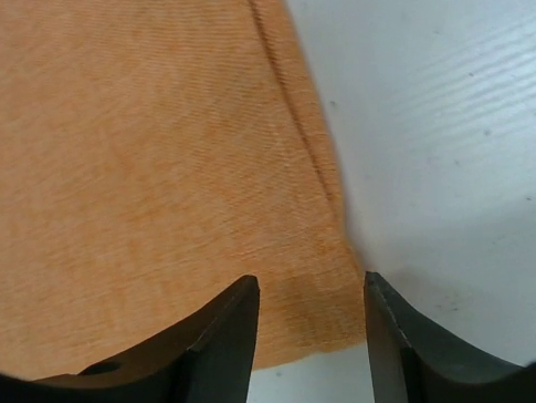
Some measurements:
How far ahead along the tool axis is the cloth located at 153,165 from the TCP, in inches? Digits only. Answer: 3.2
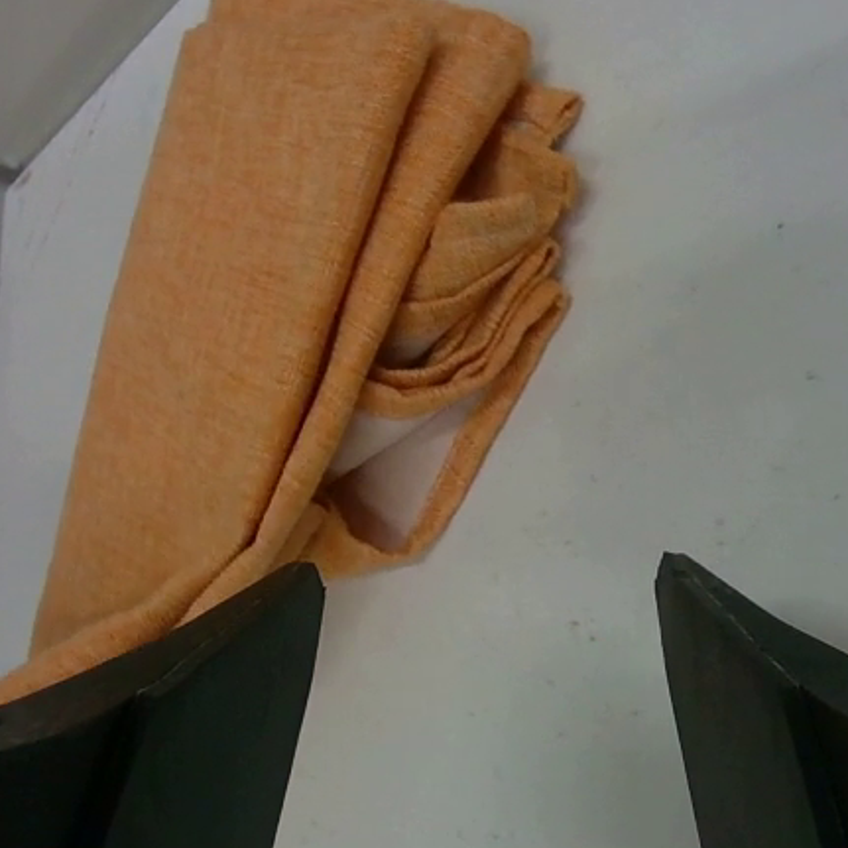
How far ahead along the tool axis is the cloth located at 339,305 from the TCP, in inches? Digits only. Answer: 4.5
